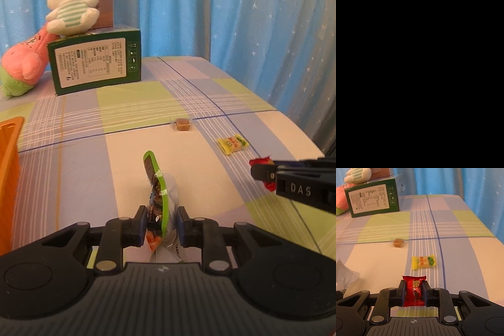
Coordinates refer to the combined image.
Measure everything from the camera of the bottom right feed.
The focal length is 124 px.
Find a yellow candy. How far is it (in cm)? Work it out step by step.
Location: (423, 263)
Opposite edges: (411, 263), (436, 261)
Span in the image = sqrt((436 - 411)^2 + (263 - 261)^2) = 25 px
Physical span ≈ 4.7 cm
Distance from the camera = focal length * physical span / span in the image = 124 * 4.7 / 25 = 23.3 cm
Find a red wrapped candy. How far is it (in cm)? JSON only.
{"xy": [414, 291], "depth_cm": 12.9}
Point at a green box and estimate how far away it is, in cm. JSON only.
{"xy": [372, 200], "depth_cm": 40.5}
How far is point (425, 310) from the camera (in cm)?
17.3
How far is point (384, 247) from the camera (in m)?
0.289
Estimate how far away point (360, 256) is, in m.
0.275
